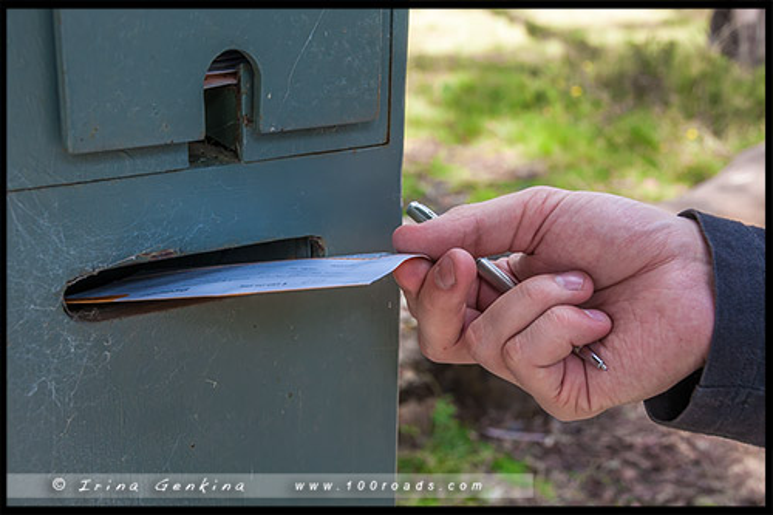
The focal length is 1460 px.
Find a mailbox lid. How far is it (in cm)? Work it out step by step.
Pixel: (178, 53)
Edges: (61, 81), (388, 53)
Size in pixels = sqrt((388 - 61)^2 + (81 - 53)^2) = 328 px
True size ≈ 16.1 cm
Distance from the camera = focal length * true size / size in pixels = 1460 * 16.1 / 328 = 71.7 cm
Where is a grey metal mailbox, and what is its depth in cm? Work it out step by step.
Pixel: (201, 204)
Edges: (183, 501), (215, 10)
Size in pixels = sqrt((215 - 183)^2 + (501 - 10)^2) = 492 px
True size ≈ 25.4 cm
Distance from the camera = focal length * true size / size in pixels = 1460 * 25.4 / 492 = 75.4 cm
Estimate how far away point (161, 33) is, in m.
0.70
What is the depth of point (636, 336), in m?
0.81
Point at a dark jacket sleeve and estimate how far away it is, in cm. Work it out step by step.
Pixel: (732, 342)
Edges: (716, 432), (741, 225)
Size in pixels = sqrt((741 - 716)^2 + (432 - 225)^2) = 209 px
True size ≈ 11.4 cm
Distance from the camera = focal length * true size / size in pixels = 1460 * 11.4 / 209 = 79.6 cm
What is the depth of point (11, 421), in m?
0.73
